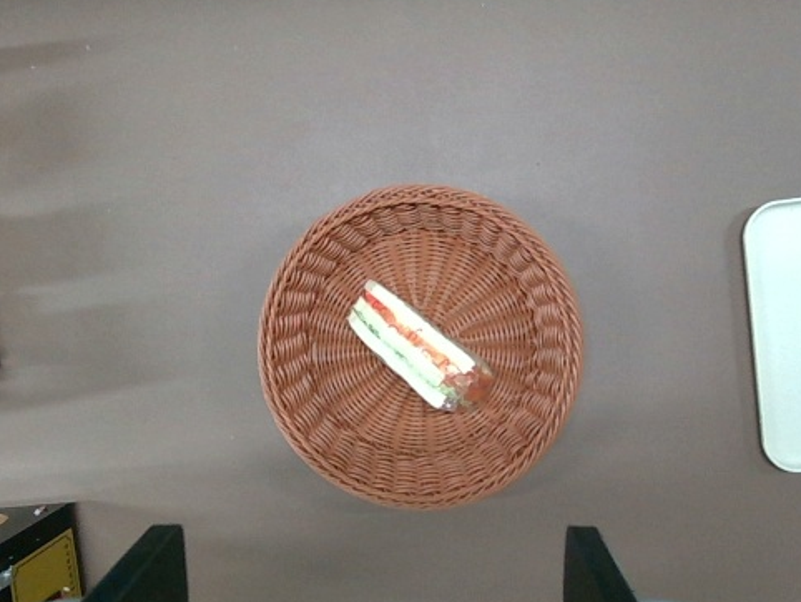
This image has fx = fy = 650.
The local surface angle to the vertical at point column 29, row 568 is 1 deg.
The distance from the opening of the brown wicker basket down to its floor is 1.7 in.
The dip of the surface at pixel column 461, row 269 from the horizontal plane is 1 deg.
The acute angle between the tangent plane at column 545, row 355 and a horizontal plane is 53 deg.
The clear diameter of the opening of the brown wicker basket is 10.9 in.
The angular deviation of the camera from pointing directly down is 4 deg.
